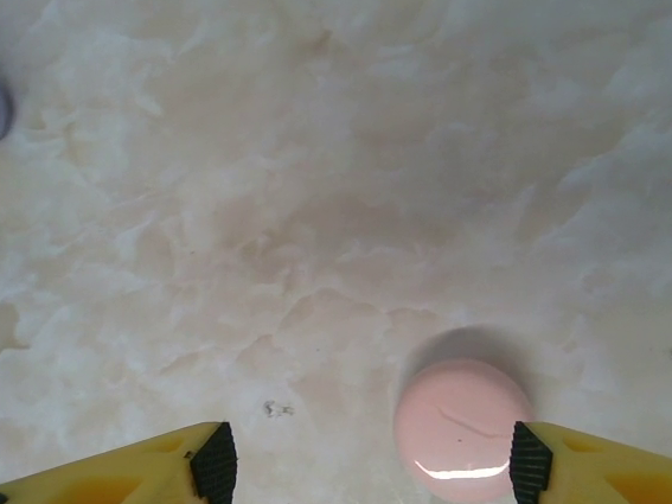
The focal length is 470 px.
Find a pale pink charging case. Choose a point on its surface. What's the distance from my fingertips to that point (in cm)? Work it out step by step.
Where the fingertips would meet: at (374, 445), depth ≈ 9.3 cm
Pale pink charging case: at (459, 409), depth ≈ 15.6 cm
Ahead = object depth - fingertip depth = 15.6 - 9.3 = 6.3 cm
Right of the fingertips ≈ 2.9 cm
Down from the fingertips ≈ 1.2 cm
Distance = √(ahead² + right² + down²) = √(6.3² + 2.9² + 1.2²) = 7.0 cm
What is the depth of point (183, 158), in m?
0.21
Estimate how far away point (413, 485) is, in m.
0.18
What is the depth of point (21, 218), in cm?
23.5
